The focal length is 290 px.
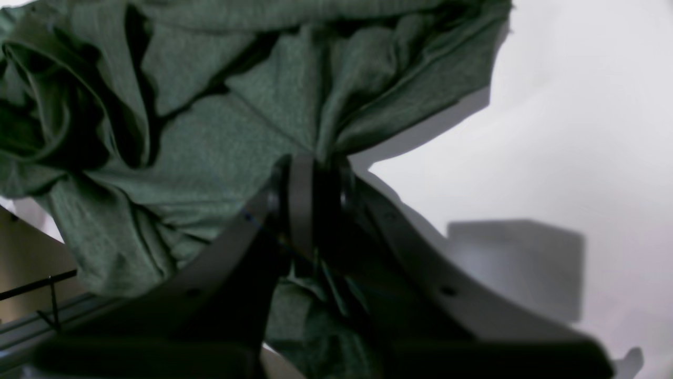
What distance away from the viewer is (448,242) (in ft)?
0.45

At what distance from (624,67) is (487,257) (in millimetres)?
86

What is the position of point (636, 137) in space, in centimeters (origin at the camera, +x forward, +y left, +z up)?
(10.1, -10.7, 1.9)

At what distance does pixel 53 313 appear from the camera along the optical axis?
319mm

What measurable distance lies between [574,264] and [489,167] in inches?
2.00

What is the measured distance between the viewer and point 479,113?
0.12 meters

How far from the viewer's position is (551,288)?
0.12 meters

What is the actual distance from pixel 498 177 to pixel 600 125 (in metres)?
0.04

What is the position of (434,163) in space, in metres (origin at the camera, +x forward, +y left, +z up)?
(0.132, -0.045, 0.012)

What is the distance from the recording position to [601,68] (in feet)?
0.33

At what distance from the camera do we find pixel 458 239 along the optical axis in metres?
0.13

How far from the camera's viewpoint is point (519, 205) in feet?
0.40

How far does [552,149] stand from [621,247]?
0.04 metres

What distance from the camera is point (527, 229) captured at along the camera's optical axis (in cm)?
12.1

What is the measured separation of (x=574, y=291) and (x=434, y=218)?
6.1 centimetres

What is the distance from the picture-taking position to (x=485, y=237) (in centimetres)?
12.9

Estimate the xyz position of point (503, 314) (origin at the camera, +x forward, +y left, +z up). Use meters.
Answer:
(0.052, -0.030, -0.022)
